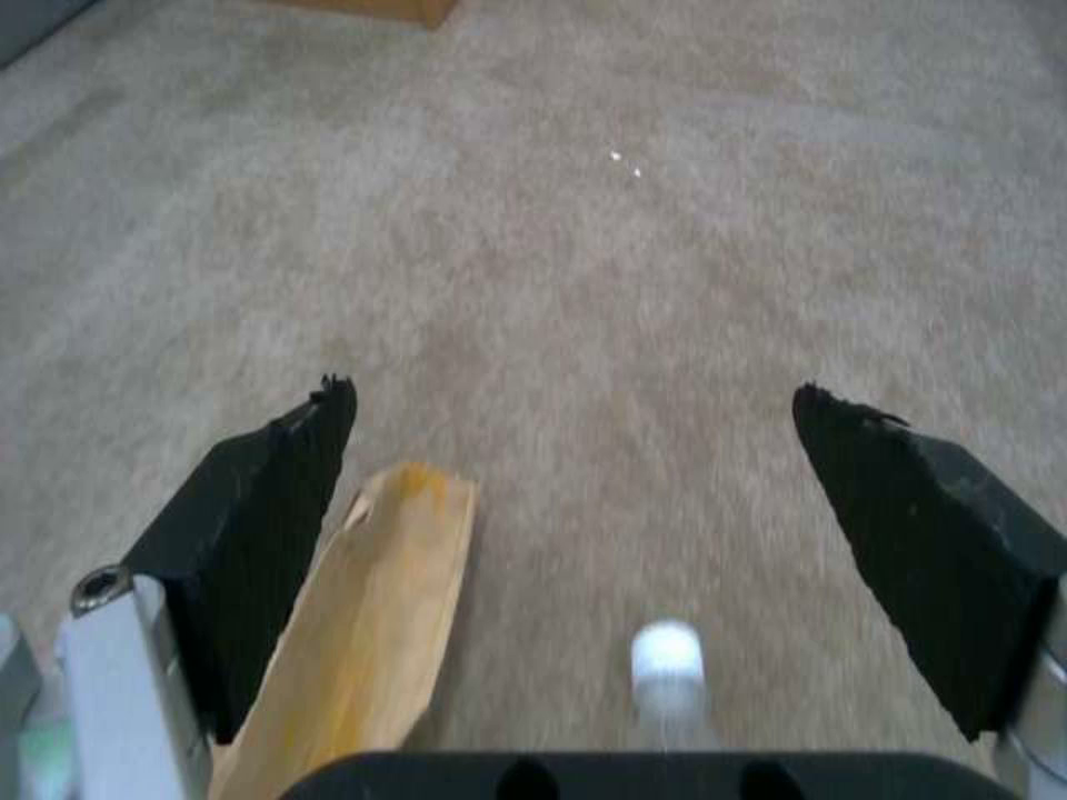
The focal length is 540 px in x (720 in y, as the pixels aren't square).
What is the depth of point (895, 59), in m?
0.60
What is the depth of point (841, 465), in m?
0.11
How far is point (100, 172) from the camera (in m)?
0.49
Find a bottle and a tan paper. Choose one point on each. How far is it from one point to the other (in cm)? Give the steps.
Bottle: pixel (665, 651), depth ≈ 22.8 cm
Tan paper: pixel (350, 679), depth ≈ 22.4 cm
Difference in the image plane ≈ 13.2 cm
Depth difference = 22.8 − 22.4 = 0.4 cm
Straight-line distance = √(difference in the image plane² + depth difference²) = √(13.2² + 0.4²) = 13.2 cm
